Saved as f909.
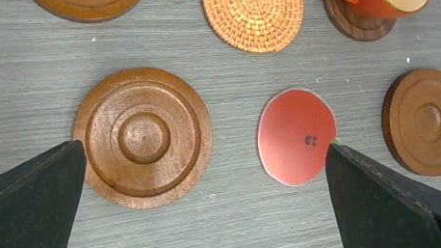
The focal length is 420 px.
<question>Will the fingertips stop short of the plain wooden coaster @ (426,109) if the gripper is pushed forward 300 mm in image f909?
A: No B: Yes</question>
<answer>A</answer>
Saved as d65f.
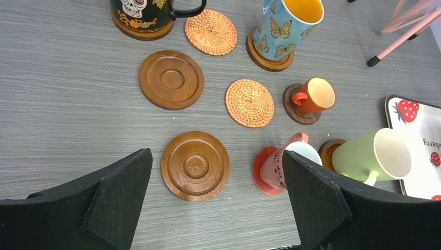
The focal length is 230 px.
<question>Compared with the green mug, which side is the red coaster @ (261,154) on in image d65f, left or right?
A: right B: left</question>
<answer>B</answer>
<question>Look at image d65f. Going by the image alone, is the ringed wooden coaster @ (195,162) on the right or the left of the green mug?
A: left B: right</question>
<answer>A</answer>
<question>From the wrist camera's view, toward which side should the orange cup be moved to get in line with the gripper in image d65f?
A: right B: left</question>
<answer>B</answer>
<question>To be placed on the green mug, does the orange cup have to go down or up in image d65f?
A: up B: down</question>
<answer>B</answer>
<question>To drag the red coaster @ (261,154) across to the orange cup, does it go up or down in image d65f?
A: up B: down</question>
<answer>A</answer>
